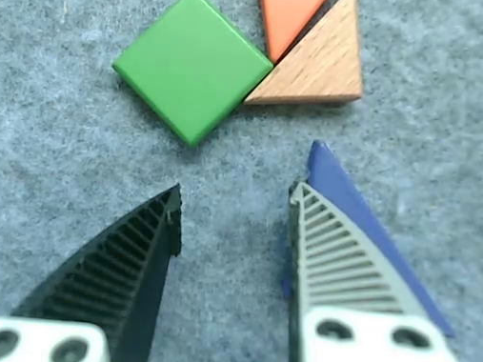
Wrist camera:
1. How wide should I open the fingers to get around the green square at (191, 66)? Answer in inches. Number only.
1.4
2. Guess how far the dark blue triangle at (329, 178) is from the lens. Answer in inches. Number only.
4.9
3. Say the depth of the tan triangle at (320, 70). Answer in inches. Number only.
5.0
